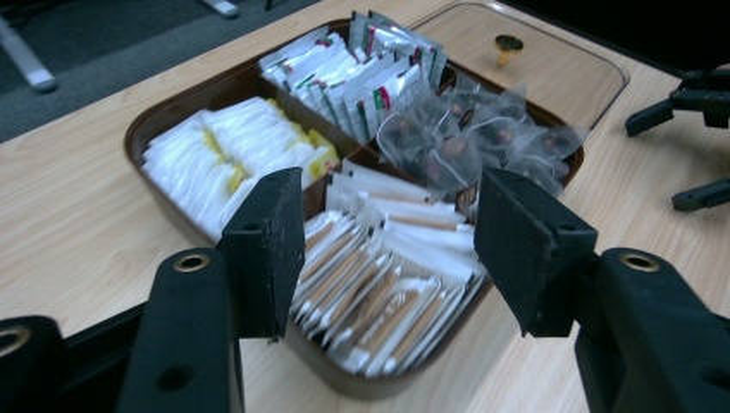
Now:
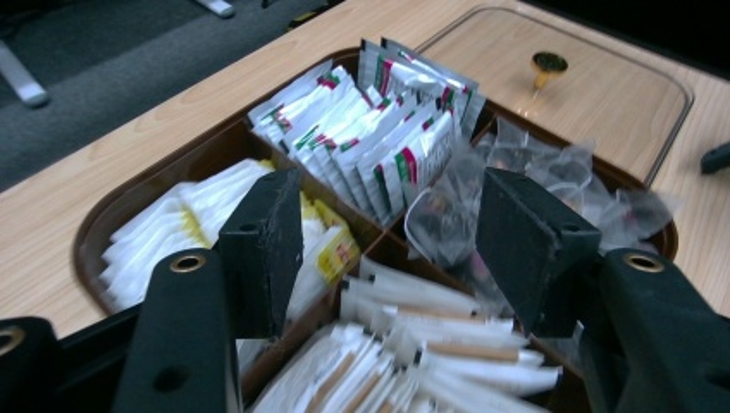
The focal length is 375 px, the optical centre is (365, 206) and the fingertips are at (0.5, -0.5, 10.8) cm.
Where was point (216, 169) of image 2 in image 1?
[231, 102]
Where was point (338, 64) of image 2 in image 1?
[333, 31]
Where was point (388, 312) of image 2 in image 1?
[361, 195]
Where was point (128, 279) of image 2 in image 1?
[162, 173]
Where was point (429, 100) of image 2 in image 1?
[403, 58]
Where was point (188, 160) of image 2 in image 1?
[208, 95]
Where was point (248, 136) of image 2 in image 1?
[258, 80]
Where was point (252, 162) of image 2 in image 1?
[260, 100]
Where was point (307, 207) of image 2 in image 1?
[303, 135]
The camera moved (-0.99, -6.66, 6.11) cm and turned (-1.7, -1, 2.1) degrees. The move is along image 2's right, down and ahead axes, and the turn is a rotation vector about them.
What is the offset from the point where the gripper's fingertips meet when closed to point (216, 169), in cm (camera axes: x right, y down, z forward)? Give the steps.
Match in image 1: (231, 102)
Lens distortion: small
Without the rotation = (231, 102) rotated by (1.7, 1, -2.1) degrees = (233, 95)
Disparity in y = 95 - 169 = -74 px
Pixels from centre = 95 - 206 = -111 px
Depth = (focal length × move down - pixels from centre × move ahead) / disparity = (375 × (-6.66) - (-111) × 6.11) / (-74) = (-2497.5 - (-678.21)) / (-74) = -1819.29 / (-74) = 24.6 cm
Right of the camera = (x - centre x) × depth / focal length = (216 - 365) × 24.6 / 375 = -9.8 cm
Down from the camera = (y - centre y) × depth / focal length = (169 - 206) × 24.6 / 375 = -2.4 cm
Offset = (right, down, depth) - fingertips = (-9.8, -2.4, 24.6) - (0.5, -0.5, 10.8) = (-10.3, -1.9, 13.8) cm
Between the fingers? no
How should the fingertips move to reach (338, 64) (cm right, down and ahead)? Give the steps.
Match in image 1: (333, 31)
Lens distortion: small
Without the rotation = (333, 31) rotated by (1.7, 1, -2.1) degrees = (332, 19)
Disparity in y = 19 - 64 = -45 px
Pixels from centre = 19 - 206 = -187 px
Depth = (focal length × move down - pixels from centre × move ahead) / disparity = (375 × (-6.66) - (-187) × 6.11) / (-45) = (-2497.5 - (-1142.57)) / (-45) = -1354.93 / (-45) = 30.1 cm
Right of the camera = (x - centre x) × depth / focal length = (338 - 365) × 30.1 / 375 = -2.2 cm
Down from the camera = (y - centre y) × depth / focal length = (64 - 206) × 30.1 / 375 = -11.4 cm
Offset = (right, down, depth) - fingertips = (-2.2, -11.4, 30.1) - (0.5, -0.5, 10.8) = (-2.7, -10.9, 19.3) cm
Between the fingers? no
